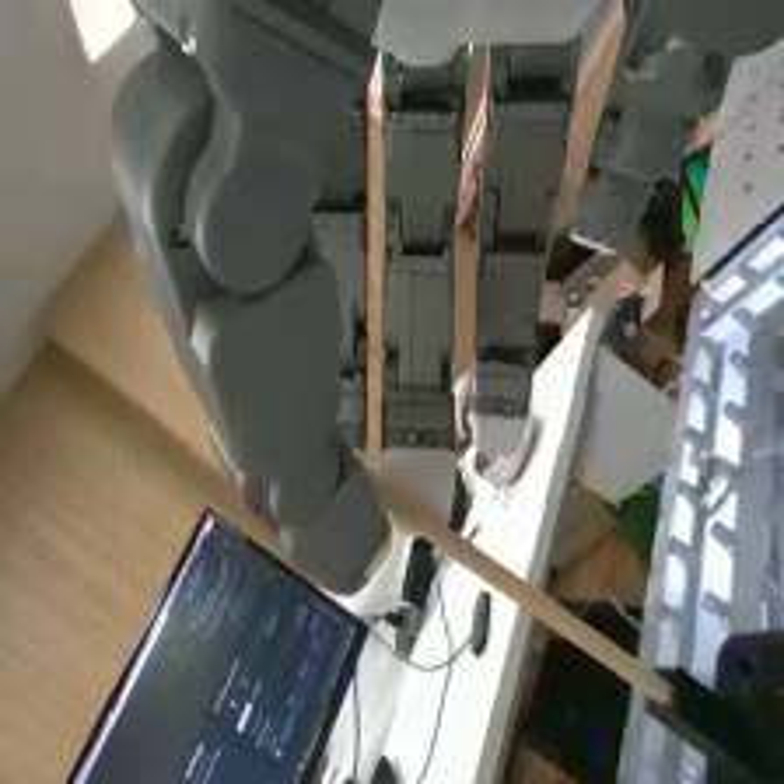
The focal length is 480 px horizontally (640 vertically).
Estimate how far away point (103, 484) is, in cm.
250.4
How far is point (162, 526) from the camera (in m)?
2.519
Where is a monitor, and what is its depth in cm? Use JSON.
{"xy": [243, 670], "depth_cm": 77.5}
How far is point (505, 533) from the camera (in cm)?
64.2
